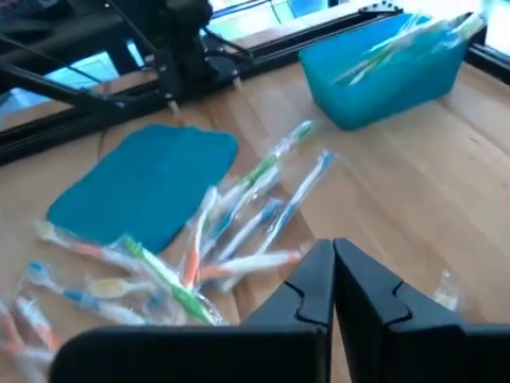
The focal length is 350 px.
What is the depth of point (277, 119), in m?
0.471
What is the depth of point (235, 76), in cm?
54.2
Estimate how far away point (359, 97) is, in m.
0.397
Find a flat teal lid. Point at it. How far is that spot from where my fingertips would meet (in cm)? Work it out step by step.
Where the fingertips would meet: at (337, 249), depth ≈ 10.9 cm
Flat teal lid: at (145, 186), depth ≈ 41.7 cm
Forward = object depth - fingertip depth = 41.7 - 10.9 = 30.8 cm
Right of the fingertips ≈ -20.4 cm
Down from the fingertips ≈ -2.3 cm
Straight-line distance = √(forward² + right² + down²) = √(30.8² + (-20.4)² + (-2.3)²) = 37.0 cm
